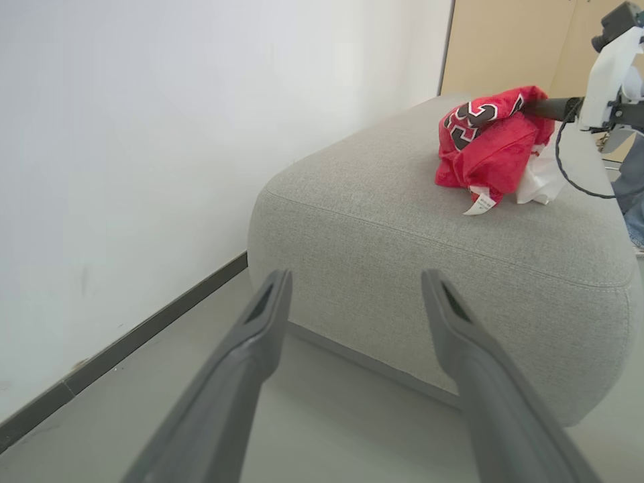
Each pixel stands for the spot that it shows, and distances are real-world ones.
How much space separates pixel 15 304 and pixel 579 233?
80.8 cm

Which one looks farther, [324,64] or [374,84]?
[374,84]

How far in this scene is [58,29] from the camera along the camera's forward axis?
0.485 m

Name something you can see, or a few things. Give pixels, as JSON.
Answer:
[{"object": "grey seat", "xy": [437, 268]}]

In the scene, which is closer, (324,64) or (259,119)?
(259,119)

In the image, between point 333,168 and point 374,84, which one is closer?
point 333,168

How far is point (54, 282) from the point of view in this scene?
56.9 cm

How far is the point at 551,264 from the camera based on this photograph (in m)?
0.341

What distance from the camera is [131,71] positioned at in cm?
57.5

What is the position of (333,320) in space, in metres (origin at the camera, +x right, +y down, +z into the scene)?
(0.020, 0.128, 0.524)

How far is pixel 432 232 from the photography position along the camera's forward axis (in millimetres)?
406

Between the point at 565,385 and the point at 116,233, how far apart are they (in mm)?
747

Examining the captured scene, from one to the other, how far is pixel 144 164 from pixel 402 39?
113.6 centimetres

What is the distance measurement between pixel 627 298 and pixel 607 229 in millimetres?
103

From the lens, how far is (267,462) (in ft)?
1.669

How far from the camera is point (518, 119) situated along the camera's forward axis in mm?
354

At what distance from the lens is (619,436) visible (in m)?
0.493

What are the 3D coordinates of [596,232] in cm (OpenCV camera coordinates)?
(34.6, -1.3, 36.6)
